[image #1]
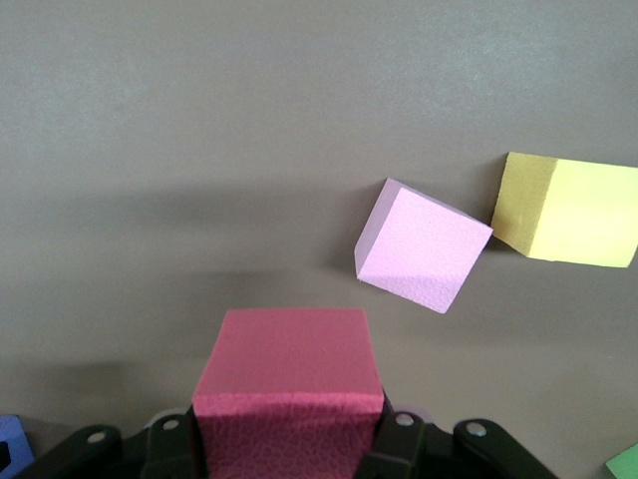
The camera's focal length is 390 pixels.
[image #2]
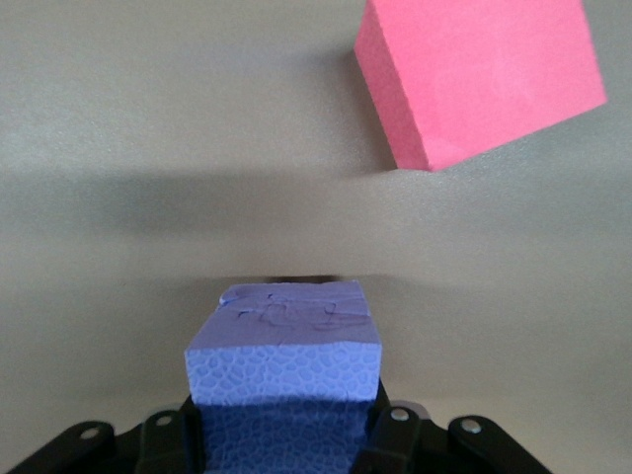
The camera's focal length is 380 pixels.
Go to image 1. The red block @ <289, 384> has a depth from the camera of 119 mm.
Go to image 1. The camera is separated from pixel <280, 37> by 255 mm.
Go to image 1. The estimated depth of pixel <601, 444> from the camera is 331 mm.
